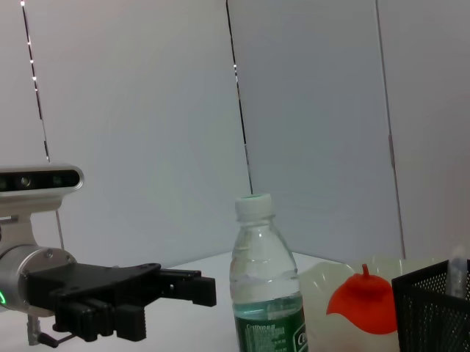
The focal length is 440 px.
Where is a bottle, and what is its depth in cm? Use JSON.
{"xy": [264, 294], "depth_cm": 35.7}
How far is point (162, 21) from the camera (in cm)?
90.2
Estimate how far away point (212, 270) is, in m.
0.838
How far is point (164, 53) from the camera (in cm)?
90.4
